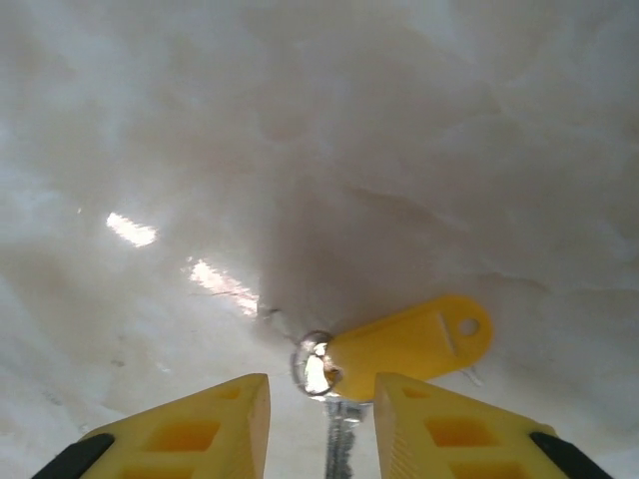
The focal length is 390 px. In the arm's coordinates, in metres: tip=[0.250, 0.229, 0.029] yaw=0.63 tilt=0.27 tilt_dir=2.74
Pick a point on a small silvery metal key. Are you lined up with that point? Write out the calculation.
Small silvery metal key: at (339, 450)
Spot straight below the gripper: (331, 349)
Error right in the picture ≈ 0.003 m
Error up in the picture ≈ -0.035 m
Picture right, in the arm's axes = (cos(yaw), sin(yaw)) = (cos(0.63), sin(0.63)) = (0.808, 0.589)
Picture up, in the arm's axes = (-sin(yaw), cos(yaw)) = (-0.589, 0.808)
Move = error right × picture right + error up × picture up = 0.003 × (0.808, 0.589) + (-0.035) × (-0.589, 0.808) = (0.023, -0.027) m
Goal = tip + move = (0.250, 0.229) + (0.023, -0.027) = (0.273, 0.202) m
Length of the move = √(0.023² + (-0.027)²) = 0.035 m
Lined up (within 0.02 m)? 0.035 ≥ 0.02, so no
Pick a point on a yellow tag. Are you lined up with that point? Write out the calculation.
Yellow tag: at (414, 344)
Spot straight below the gripper: (331, 349)
Error right in the picture ≈ 0.024 m
Error up in the picture ≈ 0.004 m
Picture right, in the arm's axes = (cos(yaw), sin(yaw)) = (cos(0.63), sin(0.63)) = (0.808, 0.589)
Picture up, in the arm's axes = (-sin(yaw), cos(yaw)) = (-0.589, 0.808)
Move = error right × picture right + error up × picture up = 0.024 × (0.808, 0.589) + 0.004 × (-0.589, 0.808) = (0.017, 0.017) m
Goal = tip + move = (0.250, 0.229) + (0.017, 0.017) = (0.267, 0.246) m
Length of the move = √(0.017² + 0.017²) = 0.024 m
Lined up (within 0.02 m)? 0.024 ≥ 0.02, so no
